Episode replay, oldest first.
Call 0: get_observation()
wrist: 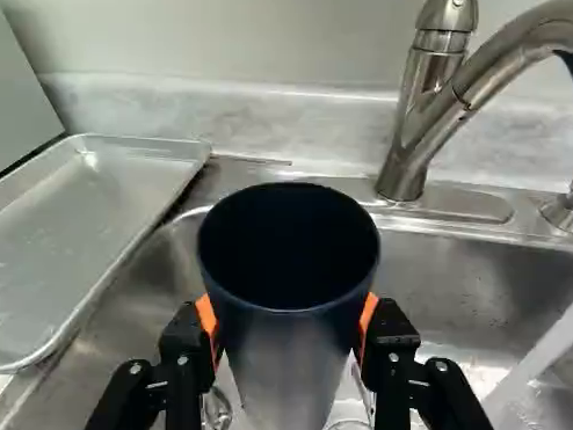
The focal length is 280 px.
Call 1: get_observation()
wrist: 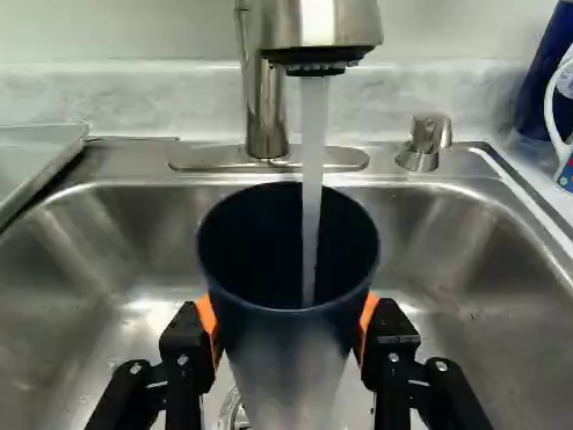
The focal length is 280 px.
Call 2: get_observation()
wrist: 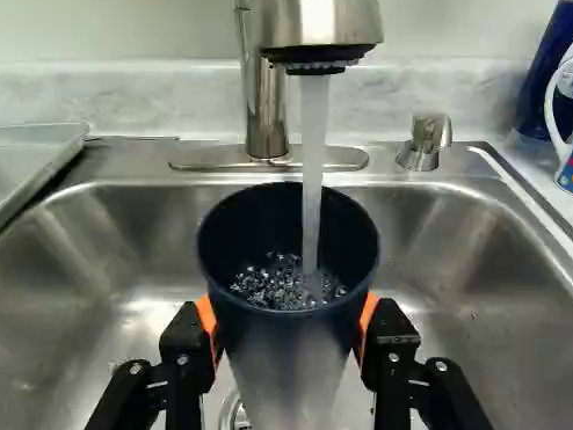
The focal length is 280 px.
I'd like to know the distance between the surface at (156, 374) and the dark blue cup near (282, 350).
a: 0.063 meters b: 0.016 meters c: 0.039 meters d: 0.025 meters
a
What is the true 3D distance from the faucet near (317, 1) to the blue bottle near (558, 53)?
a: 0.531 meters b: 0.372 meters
b
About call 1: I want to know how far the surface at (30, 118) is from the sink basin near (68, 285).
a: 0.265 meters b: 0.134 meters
a
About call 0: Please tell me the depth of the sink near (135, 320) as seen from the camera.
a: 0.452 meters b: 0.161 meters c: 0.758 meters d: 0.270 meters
d
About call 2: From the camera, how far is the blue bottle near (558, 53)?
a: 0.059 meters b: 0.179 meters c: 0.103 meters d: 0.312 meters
d
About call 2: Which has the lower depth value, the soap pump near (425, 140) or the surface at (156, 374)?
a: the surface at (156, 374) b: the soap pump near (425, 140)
a
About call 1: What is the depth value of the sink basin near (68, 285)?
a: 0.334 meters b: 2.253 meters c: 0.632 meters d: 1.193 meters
a
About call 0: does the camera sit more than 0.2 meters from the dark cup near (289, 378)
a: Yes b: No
b
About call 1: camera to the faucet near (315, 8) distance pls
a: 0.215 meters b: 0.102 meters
b
